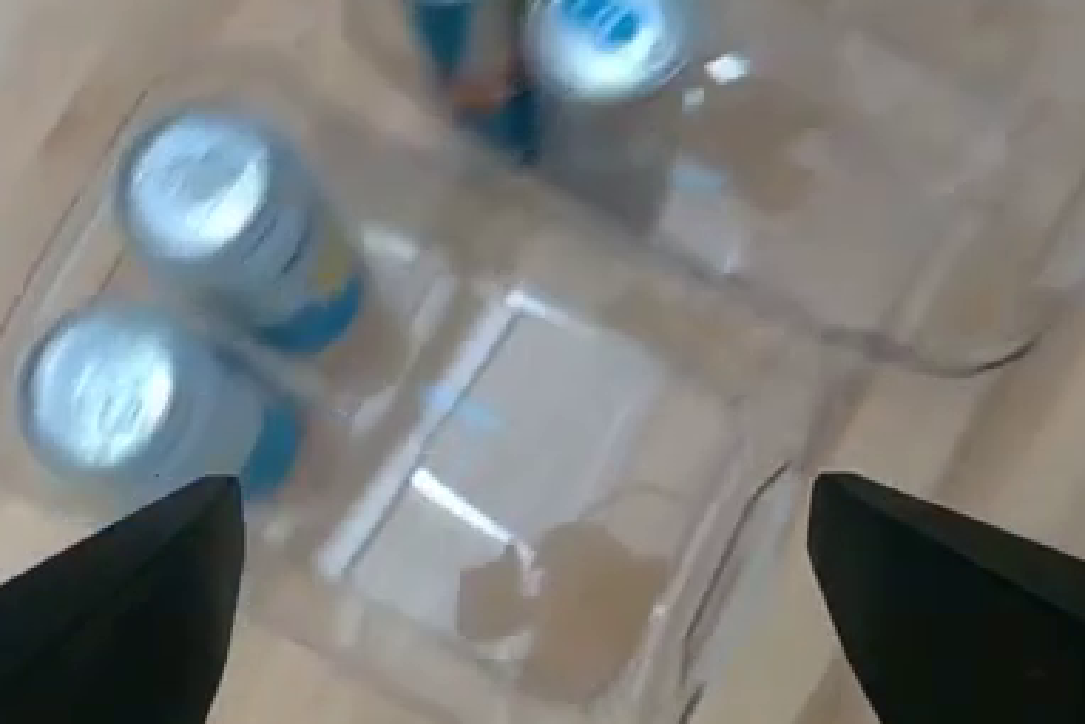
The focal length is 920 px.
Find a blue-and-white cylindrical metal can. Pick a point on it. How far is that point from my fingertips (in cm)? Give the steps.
Where the fingertips would meet: pixel (525, 520), depth ≈ 11.0 cm
Blue-and-white cylindrical metal can: pixel (151, 418), depth ≈ 27.8 cm
Ahead = object depth − fingertip depth = 27.8 − 11.0 = 16.8 cm
Right of the fingertips ≈ -9.7 cm
Down from the fingertips ≈ -0.1 cm
Total distance = √(ahead² + right² + down²) = √(16.8² + (-9.7)² + (-0.1)²) = 19.4 cm
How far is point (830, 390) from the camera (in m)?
0.376
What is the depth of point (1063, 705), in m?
0.069
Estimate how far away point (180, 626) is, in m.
0.095
